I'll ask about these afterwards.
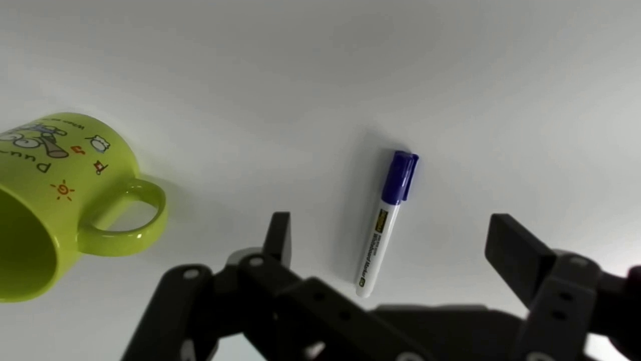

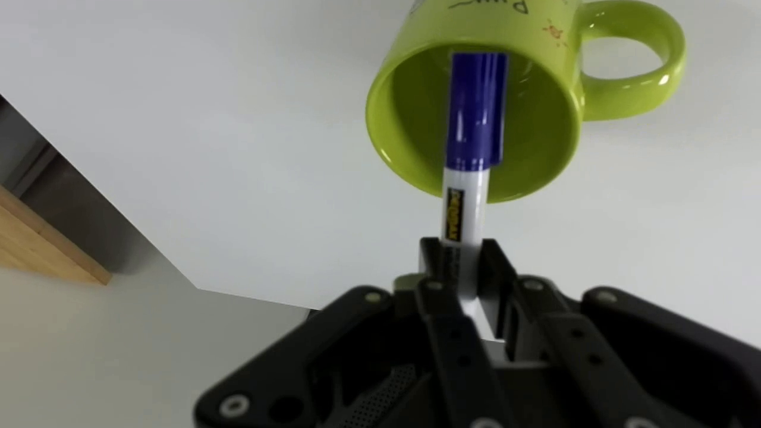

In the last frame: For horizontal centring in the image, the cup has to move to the left.
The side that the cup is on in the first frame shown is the left.
